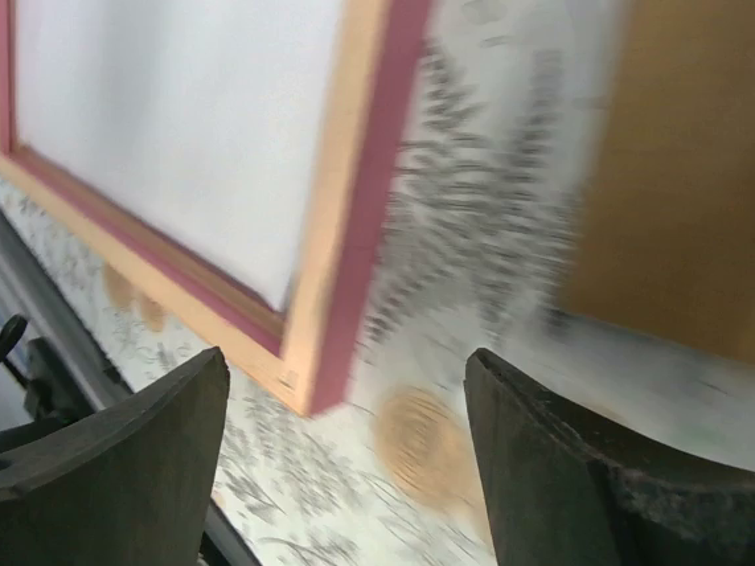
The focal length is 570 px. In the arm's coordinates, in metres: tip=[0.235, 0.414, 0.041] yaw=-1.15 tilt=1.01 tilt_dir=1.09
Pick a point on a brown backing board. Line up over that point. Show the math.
Brown backing board: pixel (741, 236)
Going straight down, the gripper lands at: (429, 339)
Gap right in the picture ≈ 0.079 m
Gap up in the picture ≈ 0.034 m
Picture right, in the arm's axes = (cos(yaw), sin(yaw)) = (cos(-1.15), sin(-1.15)) = (0.408, -0.913)
Picture up, in the arm's axes = (-sin(yaw), cos(yaw)) = (0.913, 0.408)
Move = gap right × picture right + gap up × picture up = 0.079 × (0.408, -0.913) + 0.034 × (0.913, 0.408) = (0.063, -0.058) m
Goal = tip + move = (0.235, 0.414) + (0.063, -0.058) = (0.298, 0.356) m
Length of the move = √(0.063² + (-0.058)²) = 0.086 m
Lined up to begin with (within 0.02 m)? 0.086 ≥ 0.02, so no
